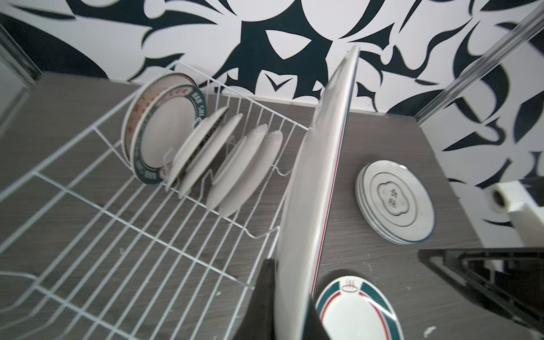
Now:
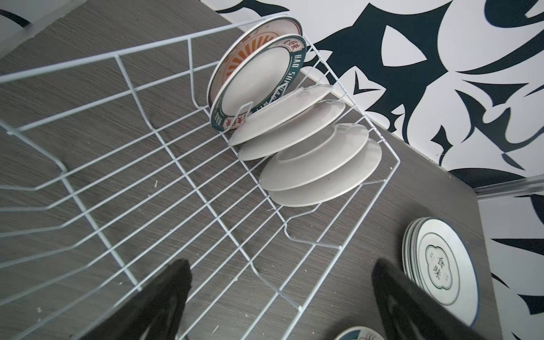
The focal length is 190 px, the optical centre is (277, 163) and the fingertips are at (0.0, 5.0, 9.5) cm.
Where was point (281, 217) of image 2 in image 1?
[238, 225]
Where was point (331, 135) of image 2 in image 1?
[242, 141]
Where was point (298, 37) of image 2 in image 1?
[180, 86]
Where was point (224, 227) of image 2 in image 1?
[191, 257]
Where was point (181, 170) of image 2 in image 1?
[137, 229]
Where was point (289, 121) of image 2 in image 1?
[203, 148]
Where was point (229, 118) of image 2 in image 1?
[163, 169]
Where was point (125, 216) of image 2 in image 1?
[102, 289]
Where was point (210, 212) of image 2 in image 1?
[174, 251]
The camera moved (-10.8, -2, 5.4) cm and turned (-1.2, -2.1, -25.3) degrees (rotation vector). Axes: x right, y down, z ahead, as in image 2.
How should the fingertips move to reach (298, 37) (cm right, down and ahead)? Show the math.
Same point in image 1: (180, 86)
Lens distortion: small
With the camera's turn undone = (180, 86) rotated by (1.2, 2.1, 25.3) degrees = (230, 50)
Parallax in x = 230 − 298 = -68 px
Pixels from centre = 230 − 277 = -47 px
Depth = (focal length × move right − pixels from centre × move ahead) / parallax = (190 × (-10.8) − (-47) × 5.4) / (-68) = (-2052 − (-253.8)) / (-68) = -1798.2 / (-68) = 26.4 cm
Right of the camera ≈ 2.9 cm
Down from the camera ≈ -16.4 cm
From the fingertips = (right, down, depth) − fingertips = (2.9, -16.4, 26.4) − (0.0, 5.0, 9.5) = (2.9, -21.4, 16.9) cm
Between the fingers? no
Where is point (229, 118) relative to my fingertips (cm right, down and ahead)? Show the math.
Same point in image 1: (163, 169)
Lens distortion: small
With the camera's turn undone = (163, 169) rotated by (1.2, 2.1, 25.3) degrees = (181, 118)
Parallax in x = 181 − 229 = -48 px
Pixels from centre = 181 − 277 = -96 px
Depth = (focal length × move right − pixels from centre × move ahead) / parallax = (190 × (-10.8) − (-96) × 5.4) / (-48) = (-2052 − (-518.4)) / (-48) = -1533.6 / (-48) = 31.9 cm
Right of the camera ≈ -8.0 cm
Down from the camera ≈ -7.1 cm
From the fingertips = (right, down, depth) − fingertips = (-8.0, -7.1, 31.9) − (0.0, 5.0, 9.5) = (-8.0, -12.1, 22.4) cm
Between the fingers? no
